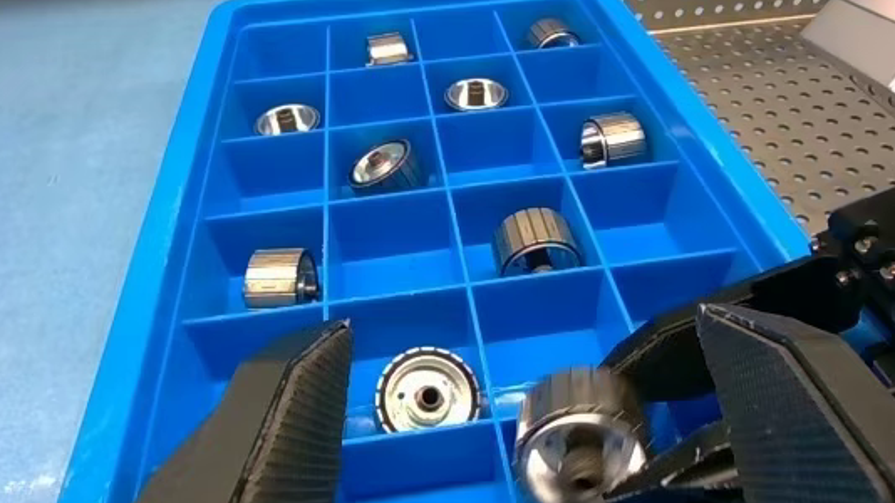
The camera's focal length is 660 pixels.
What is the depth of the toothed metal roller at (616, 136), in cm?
30.0
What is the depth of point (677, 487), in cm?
14.2
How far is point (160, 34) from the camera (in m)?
0.492
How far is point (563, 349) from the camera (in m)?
0.257
